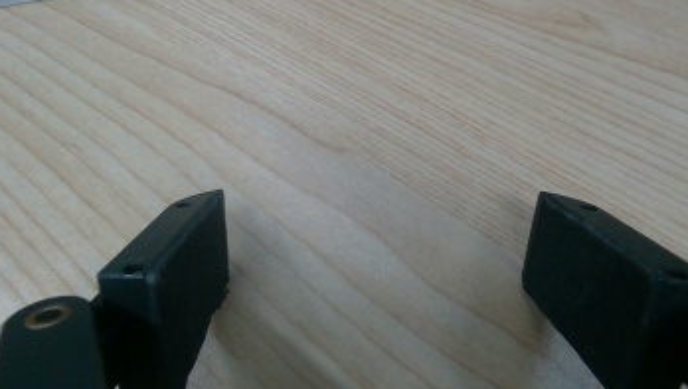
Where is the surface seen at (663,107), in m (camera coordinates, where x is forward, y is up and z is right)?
(0.132, 0.026, 0.097)

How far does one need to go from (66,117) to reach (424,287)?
0.375 ft

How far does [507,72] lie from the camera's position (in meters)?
0.138

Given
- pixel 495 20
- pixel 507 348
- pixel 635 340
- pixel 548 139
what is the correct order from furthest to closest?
pixel 495 20 > pixel 548 139 > pixel 507 348 > pixel 635 340

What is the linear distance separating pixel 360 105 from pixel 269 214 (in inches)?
1.75

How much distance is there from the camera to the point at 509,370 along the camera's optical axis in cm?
9.3

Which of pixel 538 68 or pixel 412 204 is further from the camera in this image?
pixel 538 68

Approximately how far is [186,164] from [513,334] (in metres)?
0.094

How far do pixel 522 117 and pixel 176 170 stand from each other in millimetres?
101

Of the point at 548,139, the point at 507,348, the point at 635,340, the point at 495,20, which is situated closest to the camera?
the point at 635,340

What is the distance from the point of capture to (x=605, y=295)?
2.74 inches

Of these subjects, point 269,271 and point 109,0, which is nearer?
point 269,271

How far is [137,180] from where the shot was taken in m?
0.116

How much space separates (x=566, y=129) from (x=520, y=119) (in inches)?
0.52

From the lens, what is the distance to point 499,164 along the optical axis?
0.120 meters

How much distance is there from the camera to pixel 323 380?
0.092 metres

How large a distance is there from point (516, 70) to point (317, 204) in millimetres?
80

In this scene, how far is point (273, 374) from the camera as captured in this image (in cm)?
9.2

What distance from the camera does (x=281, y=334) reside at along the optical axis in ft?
0.315

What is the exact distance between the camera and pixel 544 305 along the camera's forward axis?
3.59 inches

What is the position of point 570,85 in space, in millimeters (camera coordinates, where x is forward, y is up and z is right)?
(136, 34, 71)

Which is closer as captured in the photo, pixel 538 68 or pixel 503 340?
pixel 503 340

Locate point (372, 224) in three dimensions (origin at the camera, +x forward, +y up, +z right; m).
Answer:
(0.110, -0.008, 0.007)
